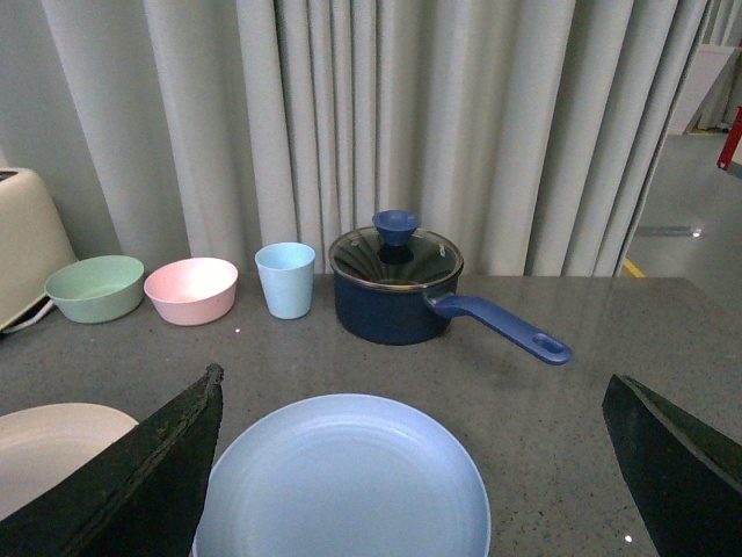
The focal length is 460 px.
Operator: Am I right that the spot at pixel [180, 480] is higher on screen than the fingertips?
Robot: No.
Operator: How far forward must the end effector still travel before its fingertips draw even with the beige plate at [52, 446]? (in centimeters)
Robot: About 20.8 cm.
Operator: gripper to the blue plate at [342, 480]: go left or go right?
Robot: For the blue plate at [342, 480], it's left.
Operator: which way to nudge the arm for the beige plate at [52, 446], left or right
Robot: For the beige plate at [52, 446], it's left.
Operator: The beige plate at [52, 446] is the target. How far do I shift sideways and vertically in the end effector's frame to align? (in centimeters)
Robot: Shift 29.7 cm to the left and 26.5 cm down.
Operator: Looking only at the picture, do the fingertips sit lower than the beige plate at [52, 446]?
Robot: No.
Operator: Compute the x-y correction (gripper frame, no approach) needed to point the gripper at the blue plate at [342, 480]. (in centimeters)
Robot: In the end effector's frame, pointing the fingers straight at the blue plate at [342, 480] calls for a shift of 3.3 cm to the left and 27.6 cm down.
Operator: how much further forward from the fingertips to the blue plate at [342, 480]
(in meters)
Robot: Around 0.183 m to go.
